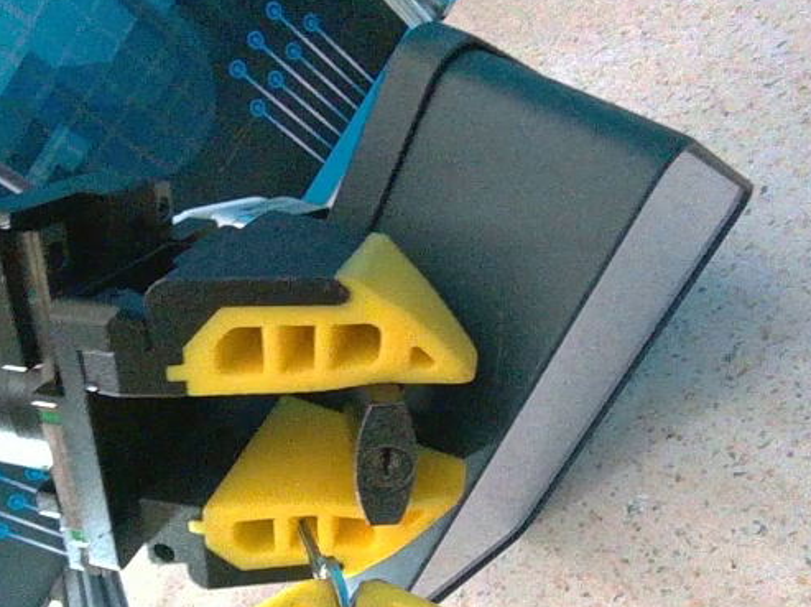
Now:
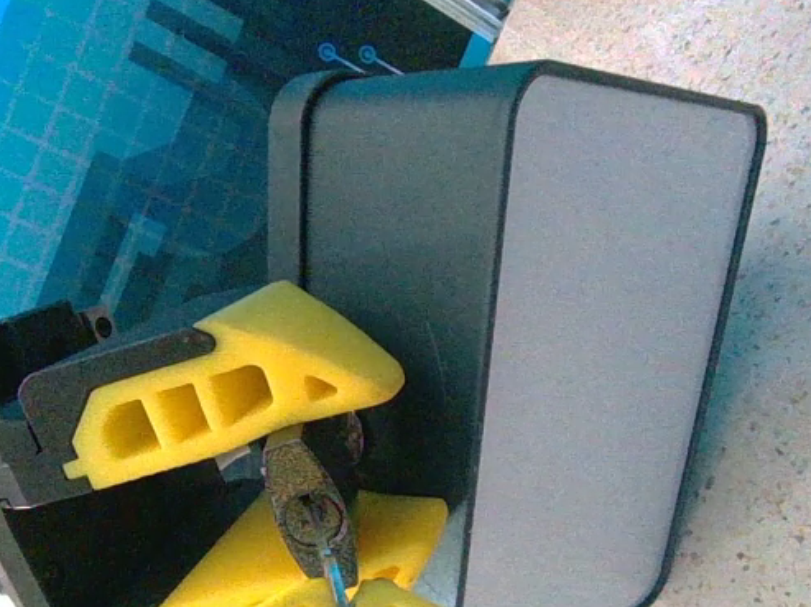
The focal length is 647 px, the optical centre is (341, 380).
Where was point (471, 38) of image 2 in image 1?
[406, 32]
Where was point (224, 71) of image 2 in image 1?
[172, 4]
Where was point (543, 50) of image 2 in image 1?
hidden
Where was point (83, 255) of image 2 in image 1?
out of view
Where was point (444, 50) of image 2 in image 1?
[381, 36]
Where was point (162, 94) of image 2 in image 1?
[105, 11]
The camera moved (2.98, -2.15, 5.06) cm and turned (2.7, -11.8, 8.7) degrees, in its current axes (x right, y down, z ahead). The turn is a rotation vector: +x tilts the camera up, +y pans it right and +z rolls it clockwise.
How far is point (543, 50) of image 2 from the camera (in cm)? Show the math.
Match in image 1: hidden, so can't triangulate
Depth by eye ≈ 50.1 cm
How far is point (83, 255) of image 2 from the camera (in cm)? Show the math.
Match in image 1: out of view, so can't triangulate
Depth by eye ≈ 62.5 cm
